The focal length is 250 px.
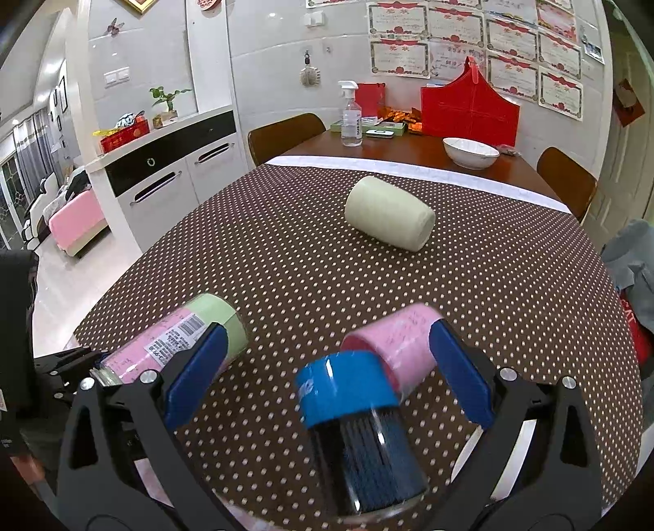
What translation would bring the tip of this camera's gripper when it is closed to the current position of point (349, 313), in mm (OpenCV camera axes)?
(21, 27, 129)

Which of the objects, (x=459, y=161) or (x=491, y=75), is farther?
(x=491, y=75)

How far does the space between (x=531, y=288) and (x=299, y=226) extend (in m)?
0.353

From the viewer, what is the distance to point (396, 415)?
4.94 inches

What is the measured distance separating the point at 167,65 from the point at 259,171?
1305 millimetres

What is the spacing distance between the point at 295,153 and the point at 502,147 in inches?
30.19

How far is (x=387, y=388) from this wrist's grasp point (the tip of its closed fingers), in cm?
6.3

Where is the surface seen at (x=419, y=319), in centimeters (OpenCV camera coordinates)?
(6.9, 5.1, 18.0)

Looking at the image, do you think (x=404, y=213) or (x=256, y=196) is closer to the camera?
(x=404, y=213)

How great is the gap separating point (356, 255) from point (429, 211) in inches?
4.33

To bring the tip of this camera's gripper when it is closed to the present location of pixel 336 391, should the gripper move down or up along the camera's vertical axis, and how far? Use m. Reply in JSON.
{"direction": "down", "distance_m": 0.046}

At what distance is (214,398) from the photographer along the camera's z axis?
7.26 inches

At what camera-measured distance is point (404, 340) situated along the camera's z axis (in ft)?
0.538

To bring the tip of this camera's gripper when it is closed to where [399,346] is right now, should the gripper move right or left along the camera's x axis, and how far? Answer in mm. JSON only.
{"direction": "right", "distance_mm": 48}

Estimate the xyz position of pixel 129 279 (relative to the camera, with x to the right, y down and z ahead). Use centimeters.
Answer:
(-32.3, 4.3, 31.3)

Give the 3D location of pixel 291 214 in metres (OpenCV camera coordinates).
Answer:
(-0.064, -0.065, 0.424)

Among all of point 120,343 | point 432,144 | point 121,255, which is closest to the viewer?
point 120,343

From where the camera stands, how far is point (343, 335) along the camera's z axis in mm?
238

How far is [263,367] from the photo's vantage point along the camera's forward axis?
0.697ft

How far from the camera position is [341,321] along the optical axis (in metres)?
0.251

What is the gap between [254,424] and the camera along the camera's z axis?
0.168 metres

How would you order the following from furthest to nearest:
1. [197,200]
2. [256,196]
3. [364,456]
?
1. [197,200]
2. [256,196]
3. [364,456]

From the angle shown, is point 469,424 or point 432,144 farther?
point 432,144

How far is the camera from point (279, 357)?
0.221m

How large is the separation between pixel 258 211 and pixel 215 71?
1.387 m

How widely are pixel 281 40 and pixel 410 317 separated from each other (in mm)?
1427

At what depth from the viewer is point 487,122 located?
29.19 inches
